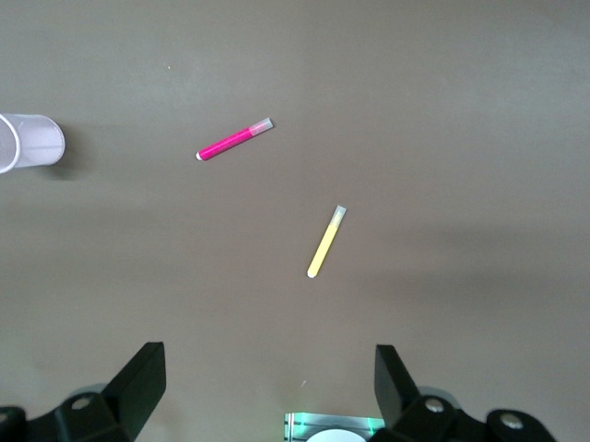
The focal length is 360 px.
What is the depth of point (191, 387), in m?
0.685
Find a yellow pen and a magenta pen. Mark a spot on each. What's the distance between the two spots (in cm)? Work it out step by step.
Yellow pen: at (325, 242), depth ≈ 60.2 cm
Magenta pen: at (234, 141), depth ≈ 57.1 cm
Offset in the image plane ≈ 22.1 cm
Depth offset = 60.2 - 57.1 = 3.1 cm
Straight-line distance = √(offset in the image plane² + depth offset²) = √(22.1² + 3.1²) = 22.3 cm
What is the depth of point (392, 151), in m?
0.562
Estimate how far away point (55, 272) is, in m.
0.651
